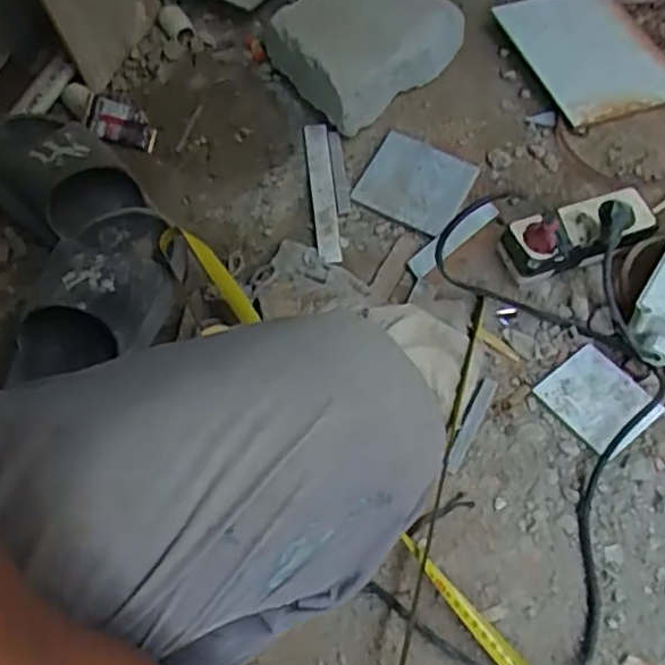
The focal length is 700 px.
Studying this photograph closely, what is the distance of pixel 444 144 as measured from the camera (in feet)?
2.709

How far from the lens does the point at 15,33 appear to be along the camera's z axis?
778 mm

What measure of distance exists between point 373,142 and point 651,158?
1.067ft

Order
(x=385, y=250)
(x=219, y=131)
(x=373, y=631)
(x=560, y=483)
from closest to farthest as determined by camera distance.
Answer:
1. (x=373, y=631)
2. (x=560, y=483)
3. (x=385, y=250)
4. (x=219, y=131)

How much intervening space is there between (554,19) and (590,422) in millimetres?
556

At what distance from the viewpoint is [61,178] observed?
0.683 m

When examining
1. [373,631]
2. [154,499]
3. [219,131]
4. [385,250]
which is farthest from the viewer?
[219,131]

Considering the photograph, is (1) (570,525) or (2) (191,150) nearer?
(1) (570,525)

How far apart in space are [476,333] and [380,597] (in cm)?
27.0

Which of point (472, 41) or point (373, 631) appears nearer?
point (373, 631)

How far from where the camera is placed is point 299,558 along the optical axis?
0.307 metres

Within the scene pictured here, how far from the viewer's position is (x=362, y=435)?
0.956 feet

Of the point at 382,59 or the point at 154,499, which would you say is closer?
the point at 154,499

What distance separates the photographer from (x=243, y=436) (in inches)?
11.43

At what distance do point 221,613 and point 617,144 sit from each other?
2.433 feet

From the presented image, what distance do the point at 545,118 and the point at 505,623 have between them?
22.74 inches

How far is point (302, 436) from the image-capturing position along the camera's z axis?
29.1 cm

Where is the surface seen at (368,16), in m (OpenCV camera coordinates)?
(0.043, -0.378, 0.826)

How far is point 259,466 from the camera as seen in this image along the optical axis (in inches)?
11.39

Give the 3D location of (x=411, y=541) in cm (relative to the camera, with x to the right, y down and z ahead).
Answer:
(6.6, 17.6, 60.7)

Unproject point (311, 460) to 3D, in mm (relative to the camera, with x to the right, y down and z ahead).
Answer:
(-9, 52, 291)

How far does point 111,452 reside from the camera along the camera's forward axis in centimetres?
29.9

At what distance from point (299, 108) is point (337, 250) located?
218 mm
